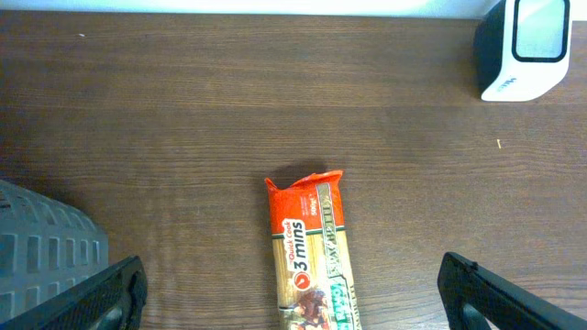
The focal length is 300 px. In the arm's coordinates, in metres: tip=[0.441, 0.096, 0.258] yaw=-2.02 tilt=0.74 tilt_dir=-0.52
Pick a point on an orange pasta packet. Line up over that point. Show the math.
Orange pasta packet: pixel (307, 252)
Going straight down, the gripper lands at: (280, 256)
Error right in the picture ≈ 0.029 m
Error up in the picture ≈ 0.005 m
Picture right, in the arm's axes = (cos(yaw), sin(yaw)) = (cos(-2.02), sin(-2.02)) = (-0.434, -0.901)
Picture up, in the arm's axes = (-sin(yaw), cos(yaw)) = (0.901, -0.434)
Move = error right · picture right + error up · picture up = 0.029 · (-0.434, -0.901) + 0.005 · (0.901, -0.434) = (-0.008, -0.028) m
Goal = tip + move = (0.441, 0.096) + (-0.008, -0.028) = (0.433, 0.068) m
Length of the move = √((-0.008)² + (-0.028)²) = 0.029 m
Lined up already (within 0.02 m)? 0.029 ≥ 0.02, so no
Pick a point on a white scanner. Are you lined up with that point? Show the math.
White scanner: pixel (521, 41)
Going straight down, the gripper lands at: (280, 256)
Error right in the picture ≈ 0.298 m
Error up in the picture ≈ 0.260 m
Picture right, in the arm's axes = (cos(yaw), sin(yaw)) = (cos(-2.02), sin(-2.02)) = (-0.434, -0.901)
Picture up, in the arm's axes = (-sin(yaw), cos(yaw)) = (0.901, -0.434)
Move = error right · picture right + error up · picture up = 0.298 · (-0.434, -0.901) + 0.260 · (0.901, -0.434) = (0.105, -0.381) m
Goal = tip + move = (0.441, 0.096) + (0.105, -0.381) = (0.546, -0.285) m
Length of the move = √(0.105² + (-0.381)²) = 0.395 m
Lined up (within 0.02 m)? 0.395 ≥ 0.02, so no
